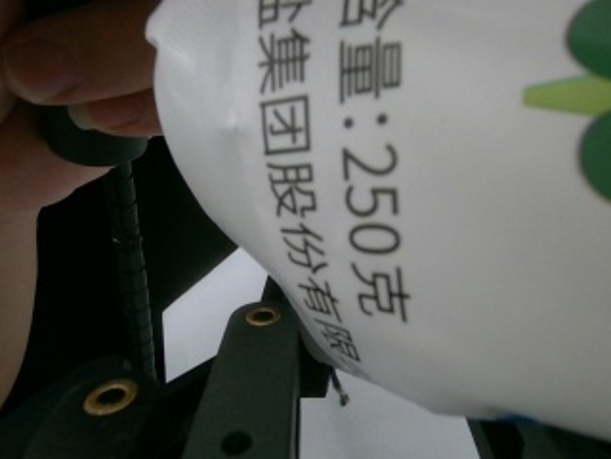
1. What's the spatial distance between the bag at (501, 192) and pixel (587, 125)? [m]
Somewhere around 0.010 metres.
2. Looking at this photo, what's the depth of the bag at (501, 192)? [m]
I'd estimate 0.044 metres.
3. Which is the more distant of pixel (384, 419) and pixel (62, 75)?
I think pixel (384, 419).
